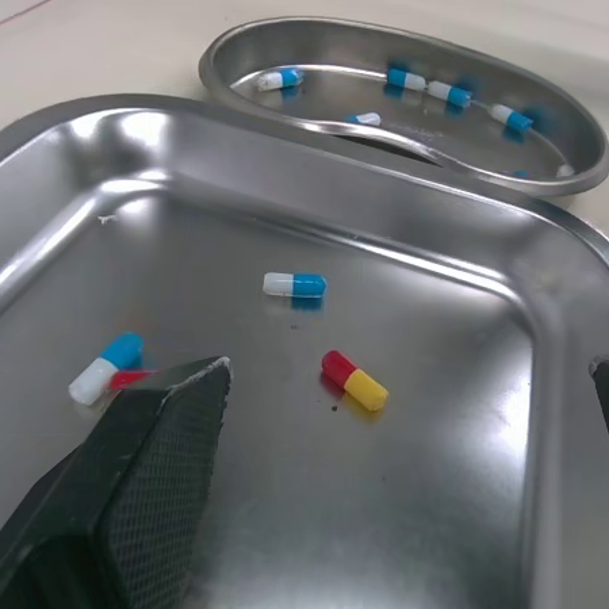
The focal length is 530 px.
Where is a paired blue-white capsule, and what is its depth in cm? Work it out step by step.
Location: (294, 284)
Opposite edges: (263, 283), (325, 286)
Apparent span = sqrt((325 - 263)^2 + (286 - 283)^2) = 62 px
Physical span: about 2.0 cm
Depth = focal length * physical span / apparent span = 530 * 2.0 / 62 = 17.1 cm
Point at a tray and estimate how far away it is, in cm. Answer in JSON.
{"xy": [345, 57], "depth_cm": 27.8}
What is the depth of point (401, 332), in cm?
16.8
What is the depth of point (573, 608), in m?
0.111
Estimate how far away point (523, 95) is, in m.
0.268
